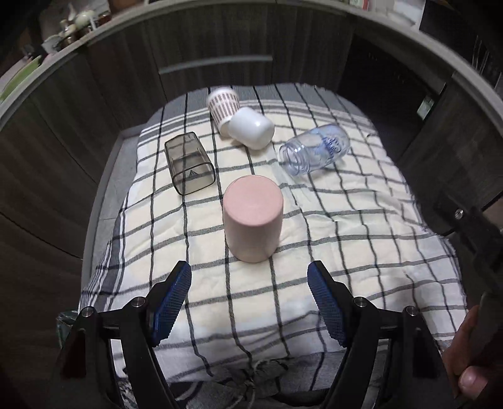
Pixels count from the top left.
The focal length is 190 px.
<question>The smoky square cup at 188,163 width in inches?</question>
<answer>Looks like 2.4 in.</answer>
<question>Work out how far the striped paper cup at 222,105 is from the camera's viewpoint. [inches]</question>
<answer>13.1 in from the camera.</answer>
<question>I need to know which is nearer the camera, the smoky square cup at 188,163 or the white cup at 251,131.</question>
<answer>Looks like the smoky square cup.</answer>
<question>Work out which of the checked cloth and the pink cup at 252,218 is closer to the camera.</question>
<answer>The pink cup is closer.</answer>
